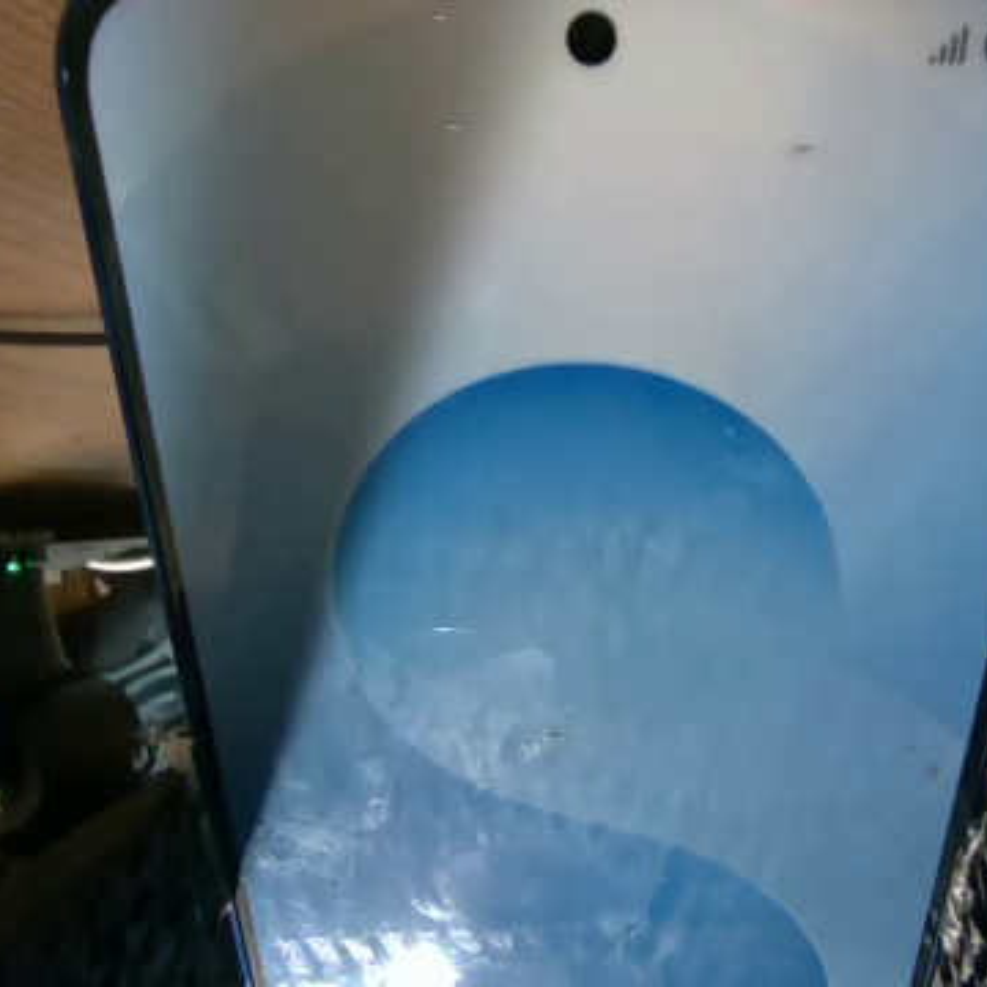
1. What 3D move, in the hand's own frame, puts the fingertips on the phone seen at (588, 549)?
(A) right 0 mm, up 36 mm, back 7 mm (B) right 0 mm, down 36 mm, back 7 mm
A
